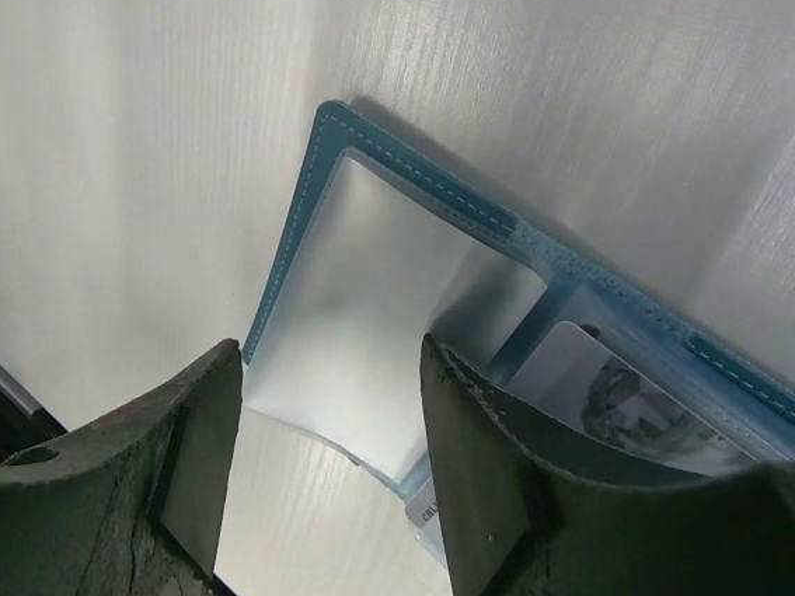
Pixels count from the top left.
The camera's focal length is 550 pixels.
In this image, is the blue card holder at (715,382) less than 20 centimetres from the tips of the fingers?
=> yes
